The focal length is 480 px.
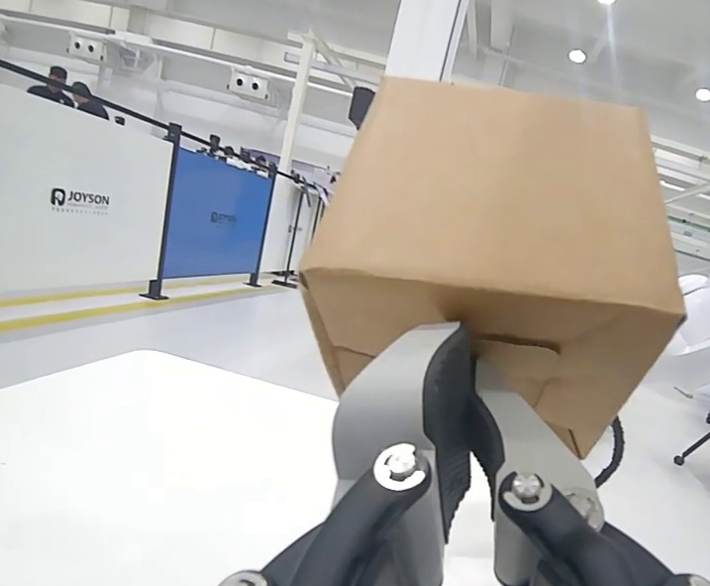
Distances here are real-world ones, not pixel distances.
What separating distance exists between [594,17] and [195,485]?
18.409ft

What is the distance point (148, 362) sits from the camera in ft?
2.521

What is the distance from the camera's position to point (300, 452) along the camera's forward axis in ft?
1.890

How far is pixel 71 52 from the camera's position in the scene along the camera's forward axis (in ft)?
19.807

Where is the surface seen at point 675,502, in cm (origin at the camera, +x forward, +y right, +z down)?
(197.6, 157.1, 102.6)

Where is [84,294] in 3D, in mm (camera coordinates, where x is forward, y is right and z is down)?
(3199, -1597, 26)

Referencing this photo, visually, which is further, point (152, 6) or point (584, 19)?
point (152, 6)

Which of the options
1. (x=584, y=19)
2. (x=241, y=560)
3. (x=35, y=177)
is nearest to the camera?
(x=241, y=560)

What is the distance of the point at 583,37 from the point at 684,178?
2138 mm

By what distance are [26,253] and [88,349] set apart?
2.049ft

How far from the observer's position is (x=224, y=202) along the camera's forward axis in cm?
422.2

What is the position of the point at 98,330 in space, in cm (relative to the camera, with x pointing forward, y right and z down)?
(282.3, -135.5, 21.2)

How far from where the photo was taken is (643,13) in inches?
171.00

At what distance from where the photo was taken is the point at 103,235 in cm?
315.4

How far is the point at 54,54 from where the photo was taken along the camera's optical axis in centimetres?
600.8

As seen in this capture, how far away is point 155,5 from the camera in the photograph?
20.065ft

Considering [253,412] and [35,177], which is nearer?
[253,412]

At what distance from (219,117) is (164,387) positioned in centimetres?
600.8

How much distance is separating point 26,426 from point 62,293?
2.793 meters

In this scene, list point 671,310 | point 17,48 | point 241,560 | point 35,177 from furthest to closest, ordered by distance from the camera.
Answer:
point 17,48 > point 35,177 > point 241,560 > point 671,310

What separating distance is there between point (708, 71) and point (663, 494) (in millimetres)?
4477

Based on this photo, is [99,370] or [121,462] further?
[99,370]

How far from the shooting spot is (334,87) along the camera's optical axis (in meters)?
6.190
